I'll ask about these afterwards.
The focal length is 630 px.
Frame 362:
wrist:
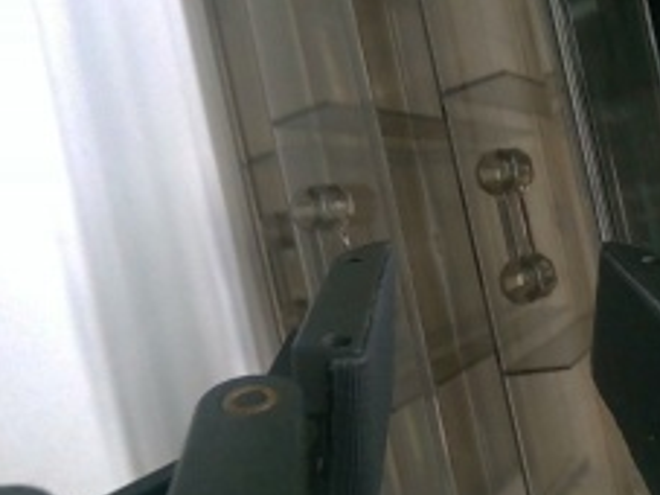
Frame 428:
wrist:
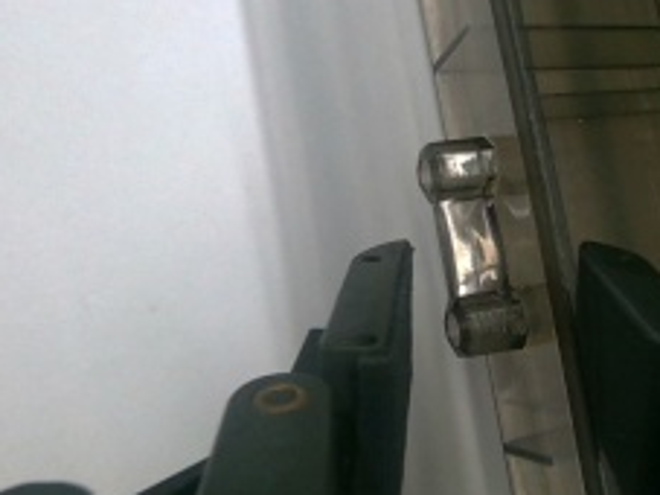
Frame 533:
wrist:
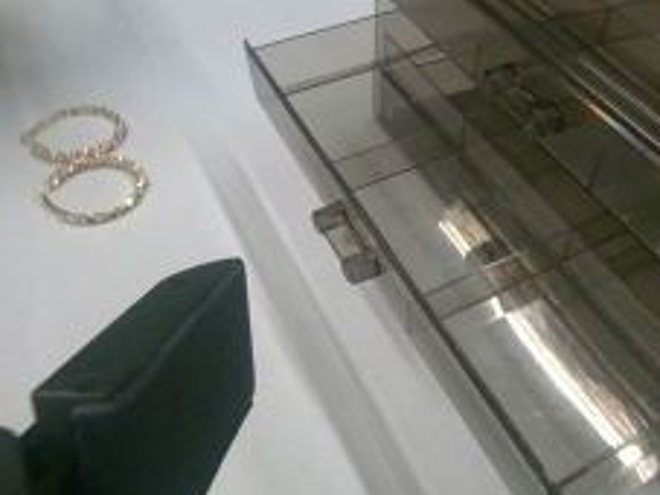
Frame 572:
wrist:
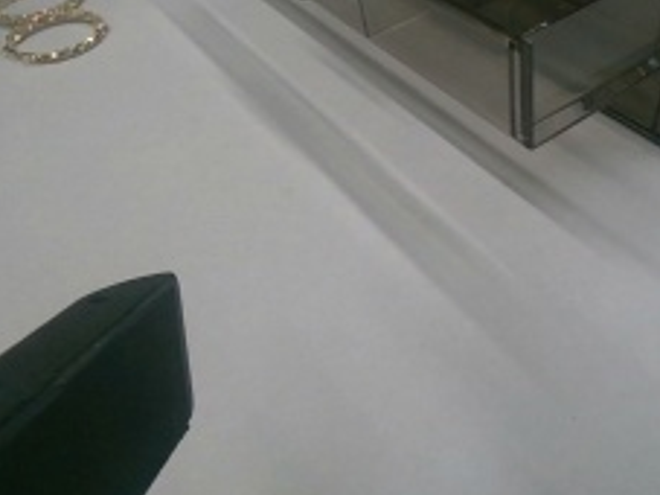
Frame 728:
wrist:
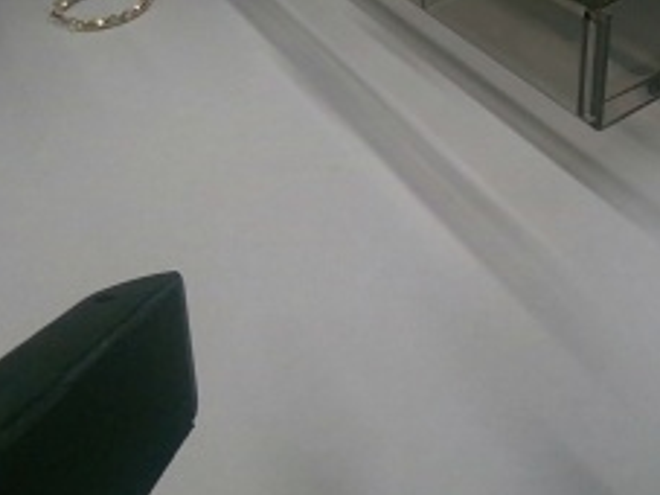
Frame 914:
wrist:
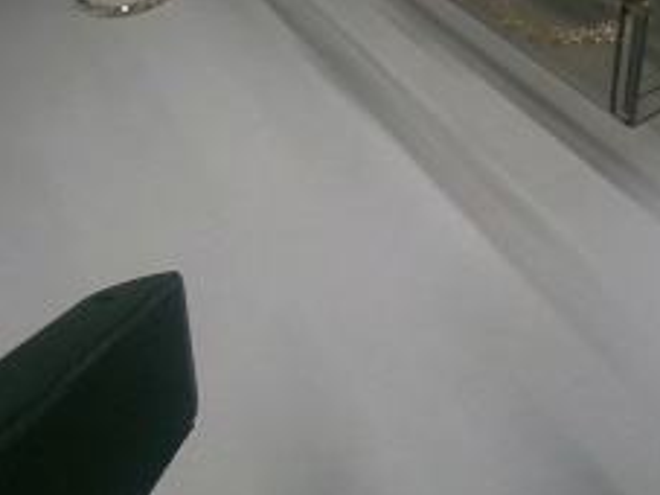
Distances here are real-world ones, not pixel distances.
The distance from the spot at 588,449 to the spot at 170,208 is 0.136 meters.
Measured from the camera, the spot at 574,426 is 0.128 meters away.
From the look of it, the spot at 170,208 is 0.199 meters from the camera.
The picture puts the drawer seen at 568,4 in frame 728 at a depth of 0.131 meters.
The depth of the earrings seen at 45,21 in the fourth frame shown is 0.330 meters.
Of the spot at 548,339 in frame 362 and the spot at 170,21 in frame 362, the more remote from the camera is the spot at 170,21 in frame 362.
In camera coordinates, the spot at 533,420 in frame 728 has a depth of 0.133 meters.
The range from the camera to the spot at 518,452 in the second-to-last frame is 0.128 meters.
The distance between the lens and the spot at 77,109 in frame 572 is 0.270 meters.
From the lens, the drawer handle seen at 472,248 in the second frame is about 0.090 meters away.
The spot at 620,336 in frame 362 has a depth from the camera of 0.083 meters.
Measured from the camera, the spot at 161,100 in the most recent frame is 0.240 meters away.
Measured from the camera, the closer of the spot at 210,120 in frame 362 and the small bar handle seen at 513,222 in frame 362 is the small bar handle seen at 513,222 in frame 362.
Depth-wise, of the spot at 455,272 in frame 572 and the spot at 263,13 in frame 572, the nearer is the spot at 455,272 in frame 572.
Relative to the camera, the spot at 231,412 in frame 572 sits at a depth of 0.158 meters.
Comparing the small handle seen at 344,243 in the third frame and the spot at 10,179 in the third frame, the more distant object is the spot at 10,179 in the third frame.
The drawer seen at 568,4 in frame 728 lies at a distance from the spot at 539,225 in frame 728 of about 0.062 meters.
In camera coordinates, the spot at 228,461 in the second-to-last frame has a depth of 0.141 meters.
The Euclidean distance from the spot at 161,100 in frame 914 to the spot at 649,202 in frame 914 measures 0.171 meters.
